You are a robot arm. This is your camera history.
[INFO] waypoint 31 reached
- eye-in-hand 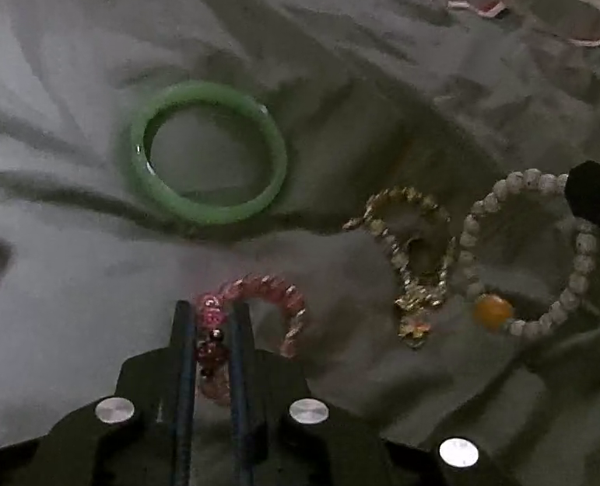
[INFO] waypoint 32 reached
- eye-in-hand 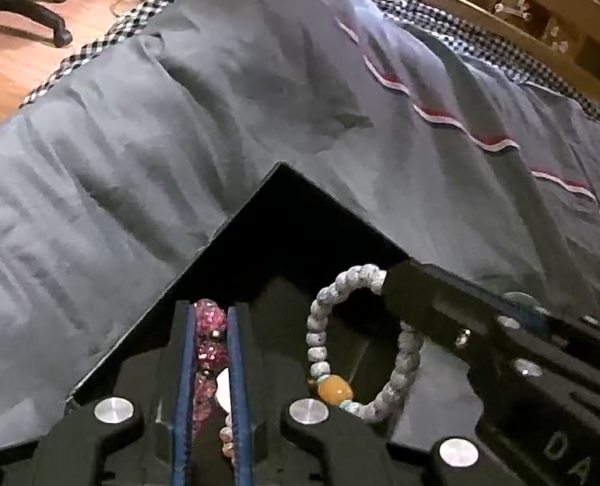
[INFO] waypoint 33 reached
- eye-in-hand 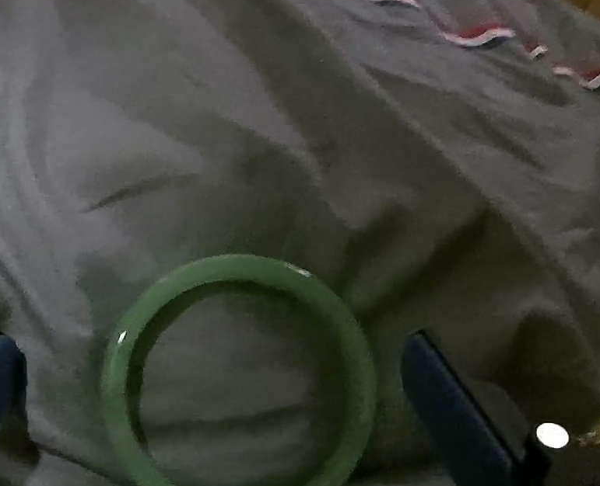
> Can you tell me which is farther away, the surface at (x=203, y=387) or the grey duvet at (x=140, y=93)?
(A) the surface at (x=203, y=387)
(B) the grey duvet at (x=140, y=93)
B
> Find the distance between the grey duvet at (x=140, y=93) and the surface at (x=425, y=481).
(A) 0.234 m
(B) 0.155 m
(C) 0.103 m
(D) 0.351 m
B
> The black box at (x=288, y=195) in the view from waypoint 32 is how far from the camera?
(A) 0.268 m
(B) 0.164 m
A
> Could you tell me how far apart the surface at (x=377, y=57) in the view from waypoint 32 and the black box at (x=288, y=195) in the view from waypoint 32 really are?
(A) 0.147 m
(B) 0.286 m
B
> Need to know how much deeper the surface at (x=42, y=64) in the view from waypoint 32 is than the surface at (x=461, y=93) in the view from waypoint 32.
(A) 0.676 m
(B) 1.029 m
A
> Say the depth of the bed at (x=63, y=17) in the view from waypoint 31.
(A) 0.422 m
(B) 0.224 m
B
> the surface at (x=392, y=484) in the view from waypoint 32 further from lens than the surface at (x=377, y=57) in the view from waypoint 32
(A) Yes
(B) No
B
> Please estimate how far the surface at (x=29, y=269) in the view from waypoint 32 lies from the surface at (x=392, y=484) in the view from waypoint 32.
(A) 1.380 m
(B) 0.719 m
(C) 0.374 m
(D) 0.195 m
D
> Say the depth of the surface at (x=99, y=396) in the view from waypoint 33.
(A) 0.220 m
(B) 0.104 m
B
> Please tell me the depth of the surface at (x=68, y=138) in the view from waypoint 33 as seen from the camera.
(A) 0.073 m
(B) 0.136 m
B
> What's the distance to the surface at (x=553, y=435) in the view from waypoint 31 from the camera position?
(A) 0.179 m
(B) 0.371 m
A
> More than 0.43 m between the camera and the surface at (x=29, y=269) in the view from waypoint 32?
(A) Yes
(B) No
B
